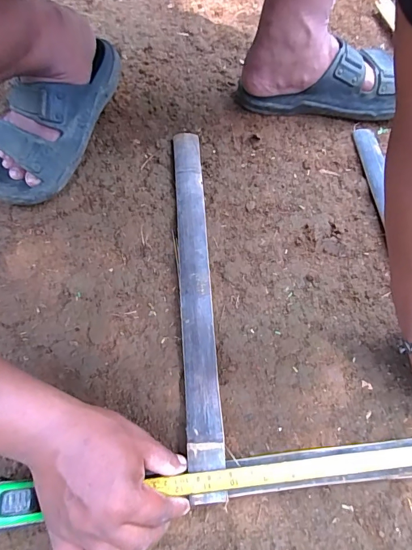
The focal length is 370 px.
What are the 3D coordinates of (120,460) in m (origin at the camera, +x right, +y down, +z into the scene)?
(-0.064, 0.144, 0.281)

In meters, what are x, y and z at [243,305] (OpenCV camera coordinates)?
(0.046, 0.038, 0.430)

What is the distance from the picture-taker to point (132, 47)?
0.681 metres

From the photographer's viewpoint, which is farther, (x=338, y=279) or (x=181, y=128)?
(x=181, y=128)

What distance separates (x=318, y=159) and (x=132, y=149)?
271mm

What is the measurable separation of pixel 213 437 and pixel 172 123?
46.1 centimetres

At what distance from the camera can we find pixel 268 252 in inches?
18.31

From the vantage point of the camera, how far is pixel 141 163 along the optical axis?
0.555 m

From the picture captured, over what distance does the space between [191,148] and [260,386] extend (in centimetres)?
35.0

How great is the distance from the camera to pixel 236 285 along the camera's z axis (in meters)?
0.447

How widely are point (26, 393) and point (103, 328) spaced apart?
0.489 feet

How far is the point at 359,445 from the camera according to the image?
34.4cm

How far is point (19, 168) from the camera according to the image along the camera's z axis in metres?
0.532

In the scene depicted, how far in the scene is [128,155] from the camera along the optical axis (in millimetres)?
563

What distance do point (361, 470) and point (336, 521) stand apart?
0.052 m

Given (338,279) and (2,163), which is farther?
(2,163)

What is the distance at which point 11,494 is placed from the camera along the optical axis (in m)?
0.297

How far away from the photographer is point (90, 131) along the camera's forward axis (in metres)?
0.562

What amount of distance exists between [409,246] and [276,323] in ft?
0.589

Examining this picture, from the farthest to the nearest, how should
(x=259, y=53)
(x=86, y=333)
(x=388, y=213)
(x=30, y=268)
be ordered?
(x=259, y=53) → (x=30, y=268) → (x=86, y=333) → (x=388, y=213)

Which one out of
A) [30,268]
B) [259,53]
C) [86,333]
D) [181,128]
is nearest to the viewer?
[86,333]

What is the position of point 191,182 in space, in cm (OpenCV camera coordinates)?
(-1.6, -12.3, 51.7)

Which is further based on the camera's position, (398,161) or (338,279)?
(338,279)
